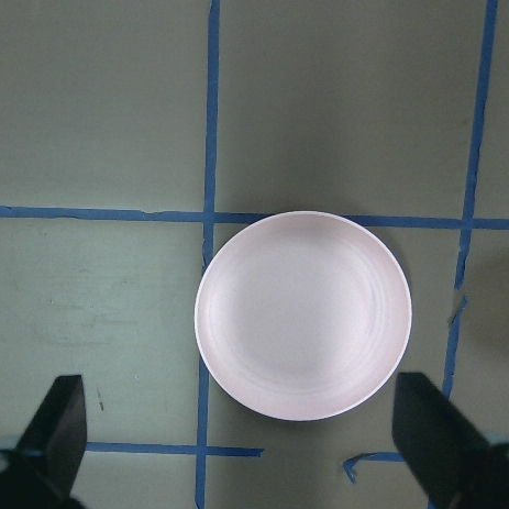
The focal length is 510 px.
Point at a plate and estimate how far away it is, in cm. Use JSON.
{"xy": [303, 307], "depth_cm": 49.2}
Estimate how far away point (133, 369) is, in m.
0.511
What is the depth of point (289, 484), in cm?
52.6
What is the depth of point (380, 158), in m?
0.471
